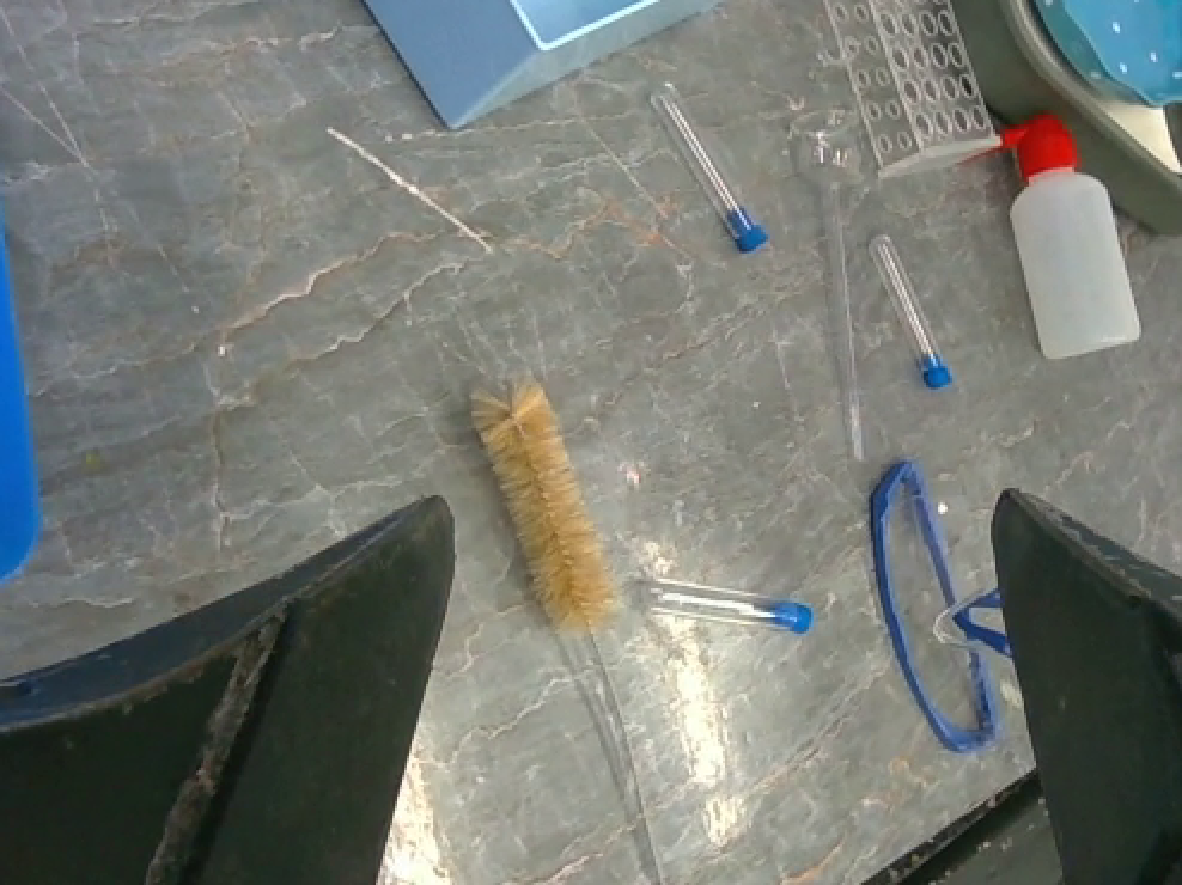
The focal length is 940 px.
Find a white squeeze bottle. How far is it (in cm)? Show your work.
Position in the image: (1061, 214)
Edge pixels: (1038, 118), (1093, 351)
Size in the image = √((1093 − 1038)² + (351 − 118)²) = 239 px
Actual size ≈ 14.7 cm
Depth = focal length × actual size ÷ size in the image = 940 × 14.7 ÷ 239 = 57.8 cm
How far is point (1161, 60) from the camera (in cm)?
66.4
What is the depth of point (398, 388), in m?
0.321
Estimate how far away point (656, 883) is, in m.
0.349
